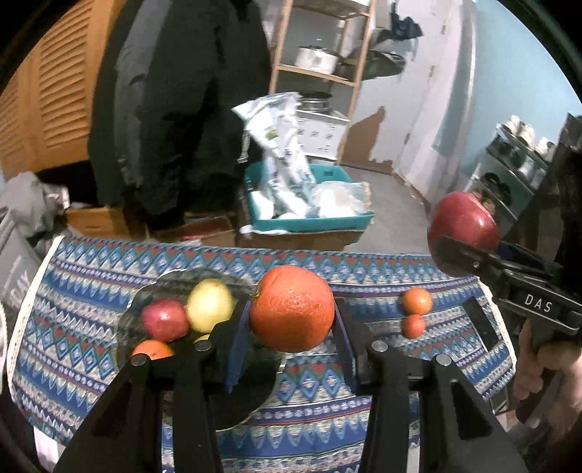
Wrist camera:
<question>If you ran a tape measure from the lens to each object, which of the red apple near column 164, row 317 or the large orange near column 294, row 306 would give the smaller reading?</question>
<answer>the large orange</answer>
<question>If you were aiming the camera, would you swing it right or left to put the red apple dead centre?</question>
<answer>left</answer>
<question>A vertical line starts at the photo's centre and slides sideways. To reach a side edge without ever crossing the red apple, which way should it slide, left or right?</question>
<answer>right</answer>
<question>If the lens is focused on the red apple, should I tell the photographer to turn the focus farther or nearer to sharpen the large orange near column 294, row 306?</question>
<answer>nearer</answer>
